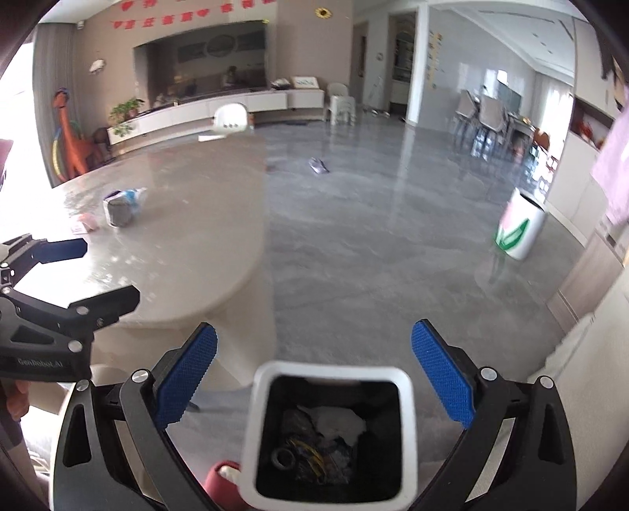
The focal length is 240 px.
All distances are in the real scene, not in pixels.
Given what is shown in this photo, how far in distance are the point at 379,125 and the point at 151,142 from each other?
297.1 cm

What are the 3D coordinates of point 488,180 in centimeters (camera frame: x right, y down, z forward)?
(159.3, -71.8, 170.5)

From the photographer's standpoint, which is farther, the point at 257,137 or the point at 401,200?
the point at 401,200

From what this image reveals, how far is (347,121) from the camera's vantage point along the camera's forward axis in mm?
2628

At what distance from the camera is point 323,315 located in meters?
0.688

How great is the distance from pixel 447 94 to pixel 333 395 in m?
4.180

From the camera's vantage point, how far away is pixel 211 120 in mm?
2256

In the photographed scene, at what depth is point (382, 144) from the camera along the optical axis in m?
2.059

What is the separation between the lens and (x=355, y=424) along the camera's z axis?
40.3cm

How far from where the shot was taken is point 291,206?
44.34 inches

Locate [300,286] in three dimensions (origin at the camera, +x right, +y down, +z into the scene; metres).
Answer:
(-0.044, 0.091, 0.767)

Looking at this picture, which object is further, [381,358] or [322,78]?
[322,78]

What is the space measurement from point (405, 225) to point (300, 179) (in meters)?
0.667

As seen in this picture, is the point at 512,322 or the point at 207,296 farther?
the point at 512,322

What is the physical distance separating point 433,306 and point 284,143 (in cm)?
181.8

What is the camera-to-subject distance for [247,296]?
28.1 cm

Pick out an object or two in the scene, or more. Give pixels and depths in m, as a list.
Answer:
- white square trash bin (328, 436): 0.386 m

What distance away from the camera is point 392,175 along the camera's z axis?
4.848 ft
